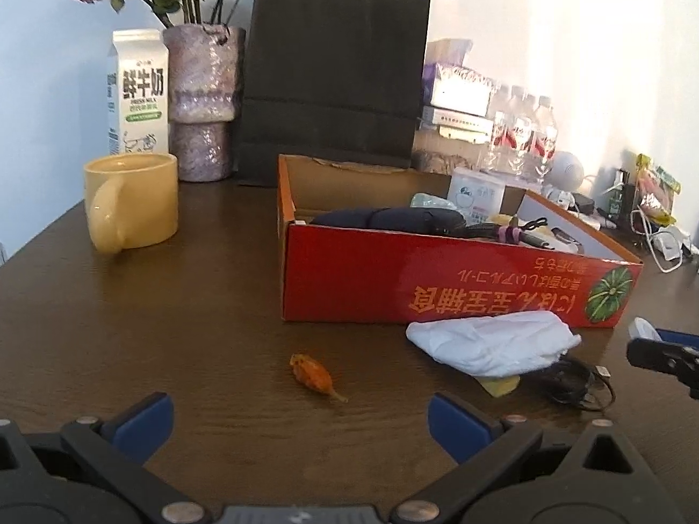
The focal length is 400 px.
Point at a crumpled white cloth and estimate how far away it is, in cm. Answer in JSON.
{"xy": [493, 342], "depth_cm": 23.0}
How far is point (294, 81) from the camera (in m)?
0.518
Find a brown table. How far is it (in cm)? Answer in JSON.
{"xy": [208, 315], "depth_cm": 27.9}
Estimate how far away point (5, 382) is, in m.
0.192
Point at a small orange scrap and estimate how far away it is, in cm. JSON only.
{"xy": [311, 375], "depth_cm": 21.9}
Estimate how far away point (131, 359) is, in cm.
22.8
